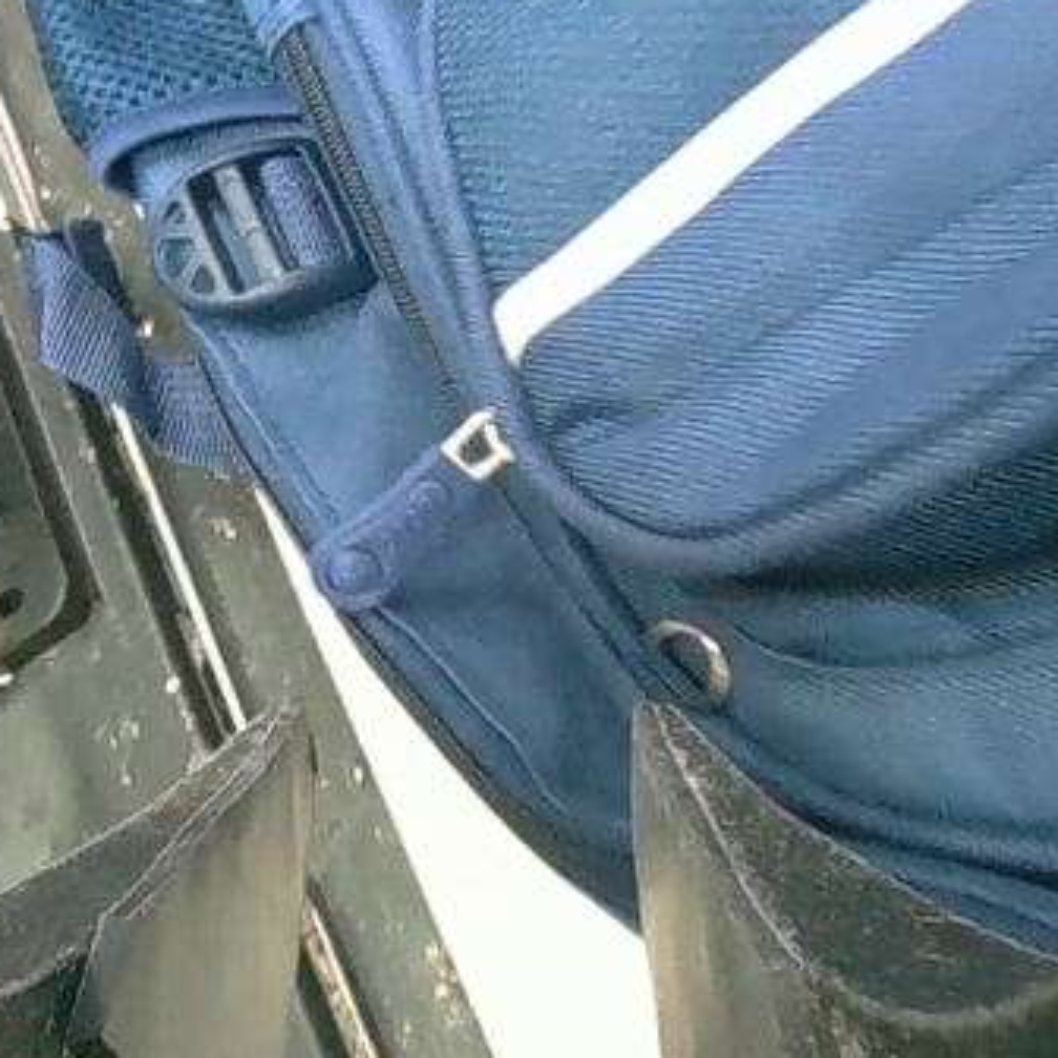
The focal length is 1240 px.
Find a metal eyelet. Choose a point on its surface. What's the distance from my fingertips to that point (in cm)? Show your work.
Where the fingertips would meet: at (468, 738), depth ~ 14.9 cm
Metal eyelet: at (713, 691), depth ~ 15.8 cm
Ahead = object depth - fingertip depth = 15.8 - 14.9 = 0.9 cm
Right of the fingertips ~ 3.1 cm
Down from the fingertips ~ -0.5 cm
Straight-line distance = sqrt(ahead**2 + right**2 + down**2) = sqrt(0.9**2 + 3.1**2 + (-0.5)**2) = 3.3 cm
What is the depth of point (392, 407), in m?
0.226
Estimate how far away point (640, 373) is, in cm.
15.3
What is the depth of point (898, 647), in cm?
14.4
